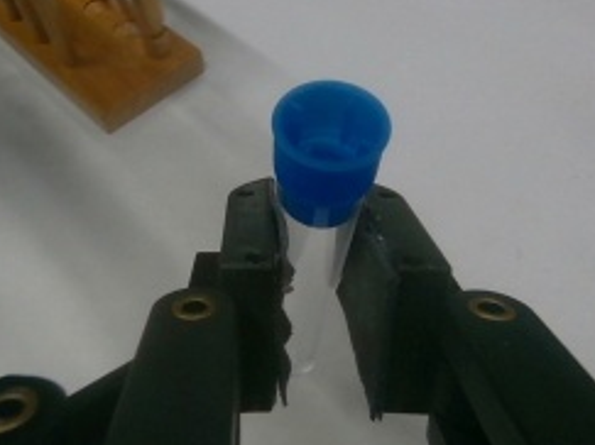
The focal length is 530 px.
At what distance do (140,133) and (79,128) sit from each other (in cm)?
3.4

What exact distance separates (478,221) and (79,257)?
179mm

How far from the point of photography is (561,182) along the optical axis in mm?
259

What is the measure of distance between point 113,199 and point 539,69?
0.785ft

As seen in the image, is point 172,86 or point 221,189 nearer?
point 221,189

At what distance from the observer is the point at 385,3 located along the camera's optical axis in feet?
1.088

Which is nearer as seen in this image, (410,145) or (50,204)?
(50,204)

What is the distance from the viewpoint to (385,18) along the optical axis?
0.324m

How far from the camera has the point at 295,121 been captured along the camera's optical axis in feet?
0.225

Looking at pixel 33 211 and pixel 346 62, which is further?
pixel 346 62

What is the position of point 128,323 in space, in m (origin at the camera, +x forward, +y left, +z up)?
(0.215, 0.069, -0.042)

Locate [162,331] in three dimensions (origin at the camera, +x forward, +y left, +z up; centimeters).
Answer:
(6.8, 1.7, -1.4)

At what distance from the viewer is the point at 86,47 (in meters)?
0.283

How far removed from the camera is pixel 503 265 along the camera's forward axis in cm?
23.5

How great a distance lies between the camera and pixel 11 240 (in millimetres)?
233

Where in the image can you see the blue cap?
(326,167)

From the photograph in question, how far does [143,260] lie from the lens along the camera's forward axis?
0.230 m

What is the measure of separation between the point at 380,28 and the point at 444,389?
0.278m
